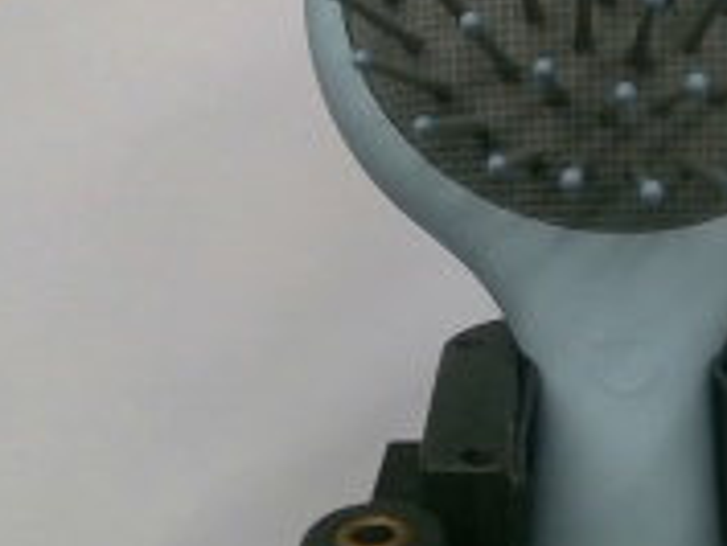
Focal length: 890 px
Under 14 cm from the camera, the surface at x=273, y=478?
1. Yes
2. No
2
Find the distance between the hairbrush at x=618, y=470 and the camera.
1. 15.9 cm
2. 65.0 cm
3. 32.2 cm
4. 7.9 cm
4
I need to know which is nearer the camera, the surface at x=667, y=285 or the surface at x=182, y=63.
1. the surface at x=667, y=285
2. the surface at x=182, y=63
1
Is the surface at x=117, y=523 less than 39 cm away from where the picture was taken?
1. No
2. Yes
2
Please estimate how far the hairbrush at x=618, y=470 lies from the surface at x=117, y=523.
1. 8.5 cm
2. 16.9 cm
2
Which of the surface at x=720, y=231 or the surface at x=2, y=289 is the shorter distance from the camera?
1. the surface at x=720, y=231
2. the surface at x=2, y=289
1
How far are the surface at x=720, y=231 and the surface at x=182, y=63 from each other?
1. 25.7 cm
2. 13.3 cm
1
